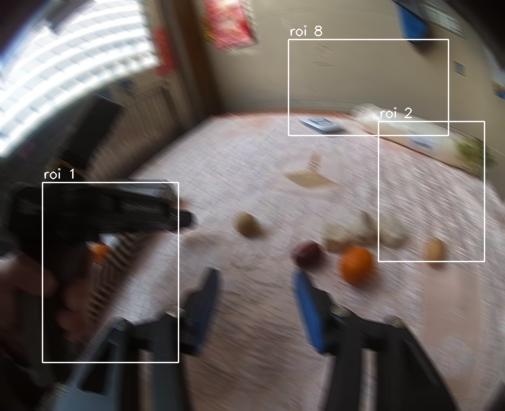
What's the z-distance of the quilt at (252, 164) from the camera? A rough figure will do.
That's 0.32 m.

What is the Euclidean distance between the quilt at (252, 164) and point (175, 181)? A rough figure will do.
Looks like 0.15 m.

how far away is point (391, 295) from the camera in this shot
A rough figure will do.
Roughly 0.13 m.

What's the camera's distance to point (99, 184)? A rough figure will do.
0.43 m.

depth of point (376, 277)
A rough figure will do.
Roughly 0.15 m from the viewpoint.

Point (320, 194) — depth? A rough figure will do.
It's about 0.24 m away.

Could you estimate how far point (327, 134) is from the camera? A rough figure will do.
Roughly 0.36 m from the viewpoint.

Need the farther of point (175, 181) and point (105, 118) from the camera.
Probably point (175, 181).

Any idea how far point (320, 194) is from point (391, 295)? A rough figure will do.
Estimated: 0.15 m.

